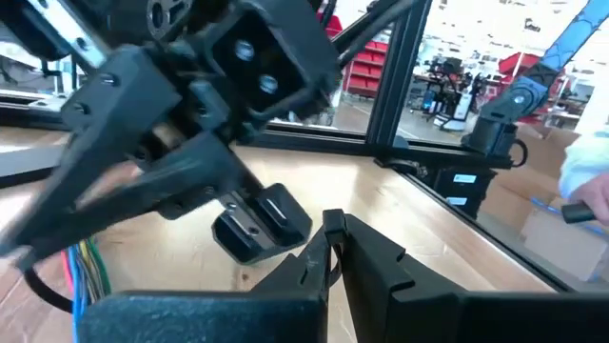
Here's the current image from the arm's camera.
Prompt: How far does point (261, 92) lie from the point of view of this shot in millimeters?
Response: Maybe 146 mm.

Prompt: How far does point (194, 299) lie from the point of view of this shot in millimeters?
Response: Maybe 34 mm.

Prompt: How far does point (179, 229) lie from the point of view of this shot in millimeters?
Response: Maybe 221 mm.

Prompt: How far does point (255, 130) lie from the point of view of this shot in millimeters?
Response: Maybe 162 mm.

Prompt: How far does point (546, 239) lie from the point of view of this shot in millimeters?
Response: Maybe 2118 mm.

Prompt: How far does point (403, 68) lie from the point of view of this shot in millimeters?
Response: Maybe 444 mm.

